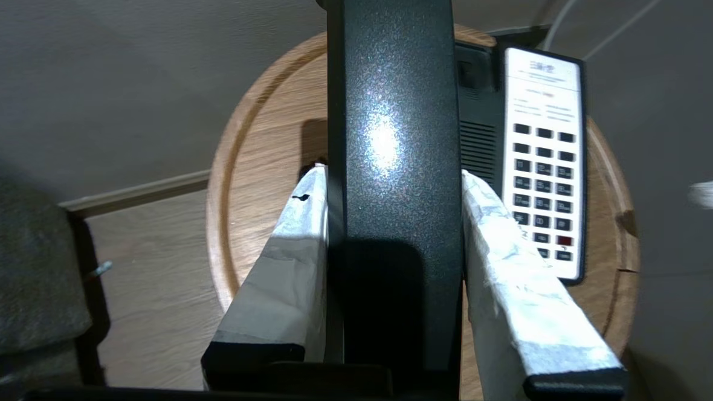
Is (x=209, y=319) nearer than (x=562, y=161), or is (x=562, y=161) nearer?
(x=562, y=161)

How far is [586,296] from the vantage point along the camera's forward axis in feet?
1.179

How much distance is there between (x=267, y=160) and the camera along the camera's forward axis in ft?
1.068

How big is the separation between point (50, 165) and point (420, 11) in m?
0.708

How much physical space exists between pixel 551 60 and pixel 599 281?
8.27 inches

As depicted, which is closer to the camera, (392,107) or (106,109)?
(392,107)

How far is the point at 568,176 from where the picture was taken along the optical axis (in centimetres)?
33.7

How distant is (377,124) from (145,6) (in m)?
0.389

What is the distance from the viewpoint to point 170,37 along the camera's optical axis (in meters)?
0.423

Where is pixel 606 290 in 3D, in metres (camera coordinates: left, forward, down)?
(-0.235, 0.363, 0.085)

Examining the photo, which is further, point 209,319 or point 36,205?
point 209,319

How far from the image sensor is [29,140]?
0.525 m

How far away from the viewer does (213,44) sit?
45.8 centimetres

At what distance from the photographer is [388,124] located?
0.093 meters

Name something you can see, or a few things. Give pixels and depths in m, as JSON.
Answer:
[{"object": "handset", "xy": [391, 158], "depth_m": 0.092}]

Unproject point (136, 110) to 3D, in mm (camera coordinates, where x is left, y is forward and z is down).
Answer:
(306, 544, -126)

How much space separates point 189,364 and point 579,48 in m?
1.011

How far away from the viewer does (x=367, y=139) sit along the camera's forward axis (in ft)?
0.301
